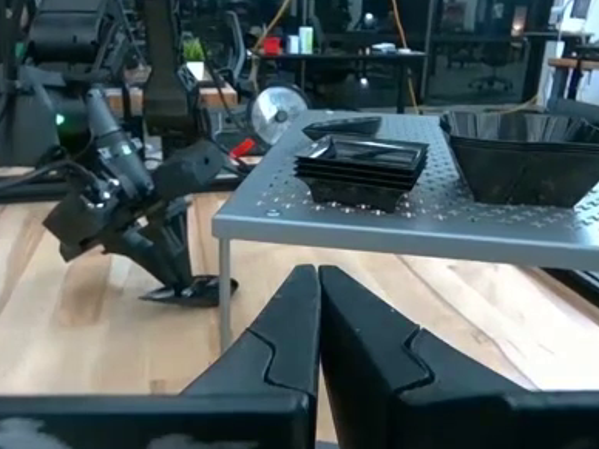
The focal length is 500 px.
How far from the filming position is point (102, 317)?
0.436m

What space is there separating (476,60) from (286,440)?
3998 millimetres

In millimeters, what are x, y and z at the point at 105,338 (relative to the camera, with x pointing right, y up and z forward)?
(-160, -94, 408)

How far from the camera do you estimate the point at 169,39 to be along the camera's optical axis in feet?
1.413

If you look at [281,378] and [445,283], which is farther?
[445,283]

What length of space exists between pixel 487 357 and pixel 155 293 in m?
0.291

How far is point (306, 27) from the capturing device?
3.230m

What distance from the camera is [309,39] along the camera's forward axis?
3.254 meters

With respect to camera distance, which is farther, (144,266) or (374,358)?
(144,266)

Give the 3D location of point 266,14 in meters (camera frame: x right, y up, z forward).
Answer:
(-0.214, 1.346, 3.160)

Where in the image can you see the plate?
[187, 290]

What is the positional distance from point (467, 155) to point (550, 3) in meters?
3.854

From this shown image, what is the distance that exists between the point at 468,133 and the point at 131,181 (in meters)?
0.266

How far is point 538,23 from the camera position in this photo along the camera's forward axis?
3.489 metres

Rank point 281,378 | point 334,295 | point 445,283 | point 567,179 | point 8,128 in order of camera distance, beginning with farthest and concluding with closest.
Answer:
point 445,283 → point 8,128 → point 567,179 → point 334,295 → point 281,378

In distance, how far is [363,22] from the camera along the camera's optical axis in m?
3.327

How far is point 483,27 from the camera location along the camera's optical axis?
11.538ft

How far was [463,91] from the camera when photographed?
3.747m
